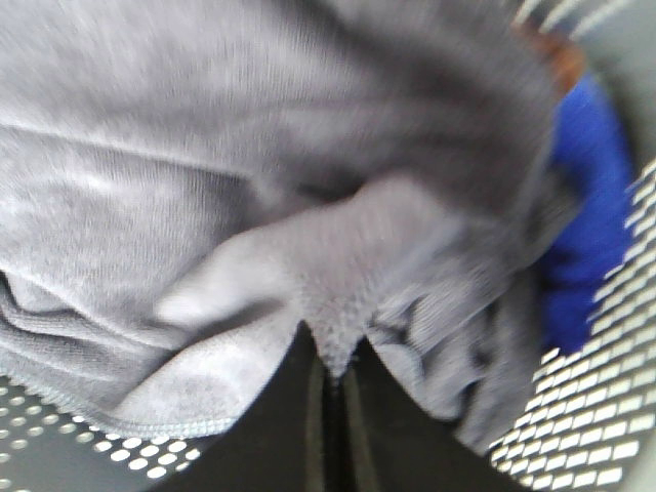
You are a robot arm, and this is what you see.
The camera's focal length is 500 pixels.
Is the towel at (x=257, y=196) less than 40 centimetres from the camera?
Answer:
Yep.
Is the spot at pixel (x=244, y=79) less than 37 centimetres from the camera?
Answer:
Yep.
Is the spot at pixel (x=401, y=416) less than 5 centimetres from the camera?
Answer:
Nope.
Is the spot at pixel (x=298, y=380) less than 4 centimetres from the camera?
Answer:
Nope.
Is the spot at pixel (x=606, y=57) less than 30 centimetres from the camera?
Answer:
Yep.
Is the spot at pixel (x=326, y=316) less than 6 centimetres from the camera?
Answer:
Nope.
